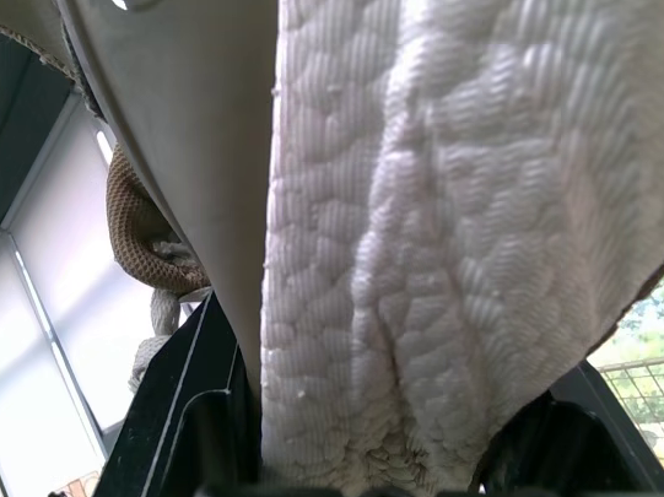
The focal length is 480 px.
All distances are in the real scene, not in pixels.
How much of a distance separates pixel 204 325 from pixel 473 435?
4.2 cm

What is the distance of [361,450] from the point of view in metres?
0.066

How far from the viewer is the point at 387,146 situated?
6.0 cm

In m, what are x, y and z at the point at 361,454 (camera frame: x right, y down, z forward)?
(0.004, 0.029, 0.067)

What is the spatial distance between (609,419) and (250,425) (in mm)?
49

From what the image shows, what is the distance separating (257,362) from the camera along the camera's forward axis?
0.220 ft

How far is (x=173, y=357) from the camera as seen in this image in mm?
69

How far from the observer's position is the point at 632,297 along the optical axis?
2.59 inches

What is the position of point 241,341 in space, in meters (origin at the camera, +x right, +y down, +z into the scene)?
(-0.013, 0.013, 0.067)

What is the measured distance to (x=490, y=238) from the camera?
0.061 metres

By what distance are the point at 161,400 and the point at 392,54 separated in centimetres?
5.3

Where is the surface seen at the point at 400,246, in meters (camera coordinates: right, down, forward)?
(0.009, 0.000, 0.060)

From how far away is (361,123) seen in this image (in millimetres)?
61

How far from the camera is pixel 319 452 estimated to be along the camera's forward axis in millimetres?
64

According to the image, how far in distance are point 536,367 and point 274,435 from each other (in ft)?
0.116

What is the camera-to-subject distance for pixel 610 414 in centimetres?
6.3
